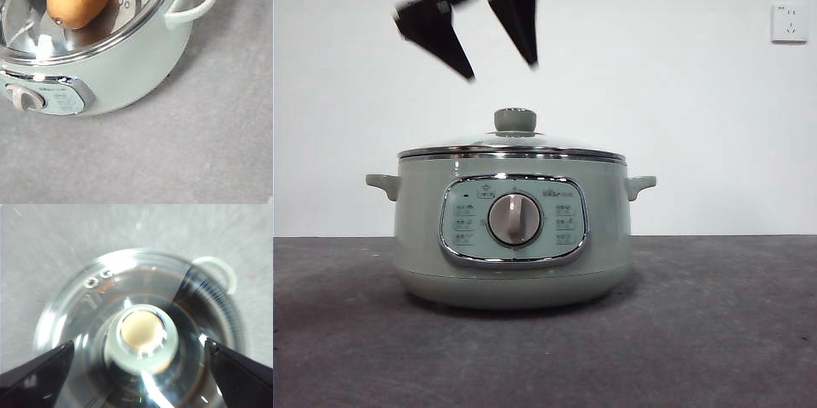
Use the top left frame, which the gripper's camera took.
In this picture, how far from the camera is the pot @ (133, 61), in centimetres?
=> 40 cm
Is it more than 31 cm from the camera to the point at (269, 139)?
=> Yep
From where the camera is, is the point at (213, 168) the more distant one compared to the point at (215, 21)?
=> Nope
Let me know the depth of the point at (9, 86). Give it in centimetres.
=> 40 cm
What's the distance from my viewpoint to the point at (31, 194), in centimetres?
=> 46 cm
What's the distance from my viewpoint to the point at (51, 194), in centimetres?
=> 46 cm
